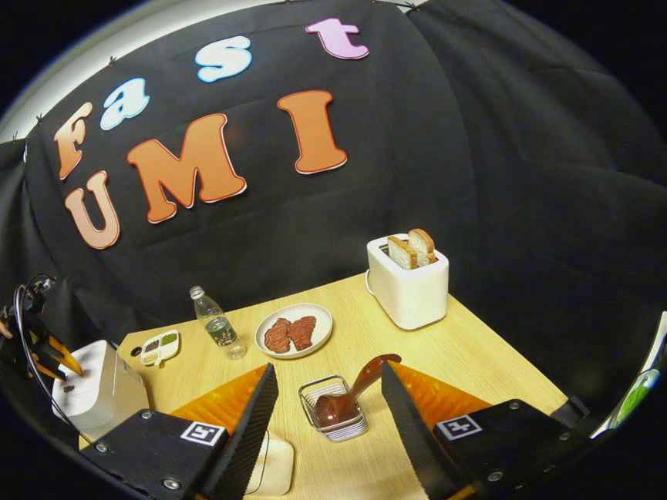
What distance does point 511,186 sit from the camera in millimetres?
605

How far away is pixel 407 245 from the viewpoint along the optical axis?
1.601ft

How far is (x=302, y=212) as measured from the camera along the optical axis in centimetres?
75.9

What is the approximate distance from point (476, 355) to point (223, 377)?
54.0 centimetres

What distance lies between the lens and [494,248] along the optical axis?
0.745 meters

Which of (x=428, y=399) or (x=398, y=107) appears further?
(x=398, y=107)

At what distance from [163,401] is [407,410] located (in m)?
0.614

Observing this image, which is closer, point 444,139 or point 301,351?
point 301,351

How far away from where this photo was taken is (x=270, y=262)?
796 mm

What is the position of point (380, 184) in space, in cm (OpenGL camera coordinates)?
(15.5, 24.3, -77.3)

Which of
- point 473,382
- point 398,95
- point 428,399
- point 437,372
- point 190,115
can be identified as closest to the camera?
point 428,399

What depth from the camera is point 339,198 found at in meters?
0.766

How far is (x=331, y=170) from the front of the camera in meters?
0.729

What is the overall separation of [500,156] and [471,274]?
0.544m

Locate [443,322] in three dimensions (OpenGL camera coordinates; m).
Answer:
(0.247, -0.180, -0.490)

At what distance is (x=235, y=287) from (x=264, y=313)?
184mm

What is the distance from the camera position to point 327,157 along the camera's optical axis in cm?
71.2

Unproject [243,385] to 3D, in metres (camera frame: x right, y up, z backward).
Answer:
(-0.048, -0.082, -0.107)

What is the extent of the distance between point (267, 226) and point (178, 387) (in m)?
0.592

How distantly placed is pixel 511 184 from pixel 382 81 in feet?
1.849

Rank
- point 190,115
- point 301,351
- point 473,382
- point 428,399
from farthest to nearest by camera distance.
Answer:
point 190,115 → point 301,351 → point 473,382 → point 428,399

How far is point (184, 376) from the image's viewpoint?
462 millimetres

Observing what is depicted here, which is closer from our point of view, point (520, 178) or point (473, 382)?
point (473, 382)
